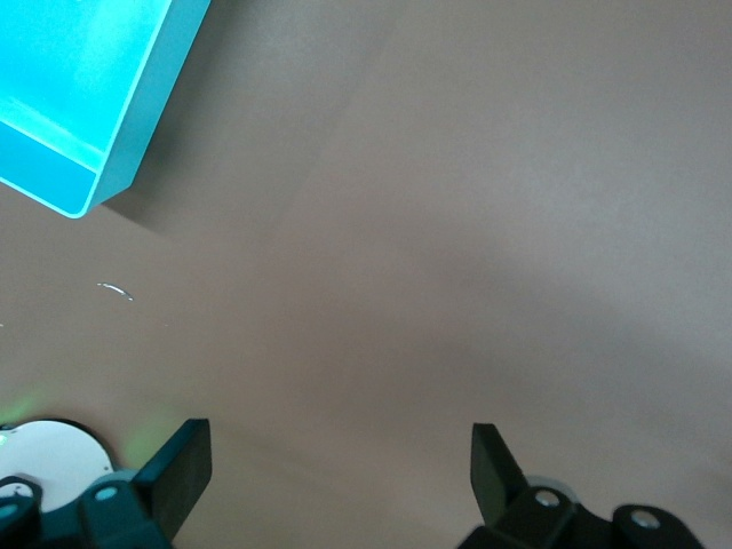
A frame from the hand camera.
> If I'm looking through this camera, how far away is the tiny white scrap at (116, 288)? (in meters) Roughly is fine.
0.53 meters
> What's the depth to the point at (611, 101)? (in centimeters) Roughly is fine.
47 centimeters
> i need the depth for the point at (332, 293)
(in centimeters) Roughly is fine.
54 centimeters
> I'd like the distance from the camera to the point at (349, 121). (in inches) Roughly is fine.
19 inches
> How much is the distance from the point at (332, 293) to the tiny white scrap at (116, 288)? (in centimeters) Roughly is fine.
26 centimeters
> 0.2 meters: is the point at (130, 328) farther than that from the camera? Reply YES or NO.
YES
